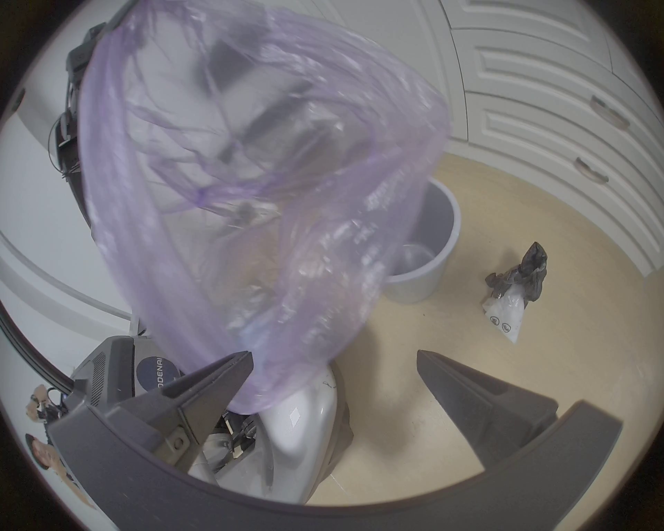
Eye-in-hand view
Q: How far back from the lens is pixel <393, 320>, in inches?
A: approximately 17.2 in
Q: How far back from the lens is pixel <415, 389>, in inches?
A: approximately 13.4 in
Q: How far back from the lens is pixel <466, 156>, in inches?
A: approximately 19.6 in
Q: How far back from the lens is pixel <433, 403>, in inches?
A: approximately 12.1 in
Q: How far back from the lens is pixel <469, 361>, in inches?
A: approximately 12.2 in
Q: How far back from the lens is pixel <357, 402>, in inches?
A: approximately 15.2 in
